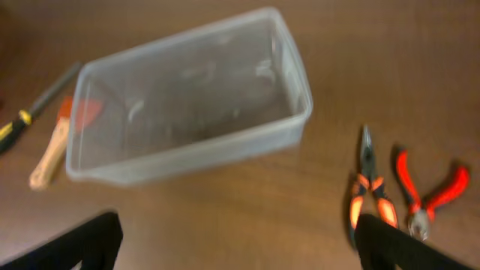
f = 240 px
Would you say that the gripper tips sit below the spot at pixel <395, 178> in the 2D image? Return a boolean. True.
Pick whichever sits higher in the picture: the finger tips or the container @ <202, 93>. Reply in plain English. The container @ <202, 93> is higher in the picture.
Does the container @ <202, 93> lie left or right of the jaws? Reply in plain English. The container @ <202, 93> is positioned to the gripper's left.
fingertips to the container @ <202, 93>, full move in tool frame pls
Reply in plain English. In the end effector's own frame, reaching the container @ <202, 93> takes a move of 65 millimetres left, 43 millimetres down and 354 millimetres forward.
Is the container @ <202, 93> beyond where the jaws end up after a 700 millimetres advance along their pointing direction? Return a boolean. False
